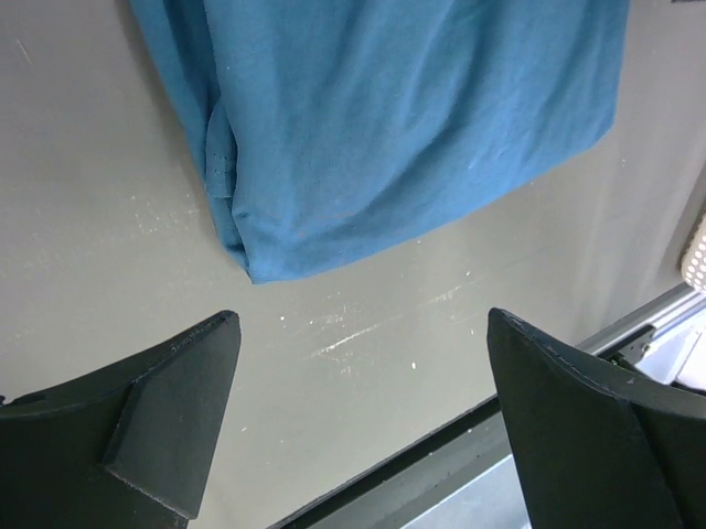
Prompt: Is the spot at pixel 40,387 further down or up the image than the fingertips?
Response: down

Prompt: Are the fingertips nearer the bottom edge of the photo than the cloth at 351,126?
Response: yes

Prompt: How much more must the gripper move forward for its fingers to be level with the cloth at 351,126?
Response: 0.075 metres

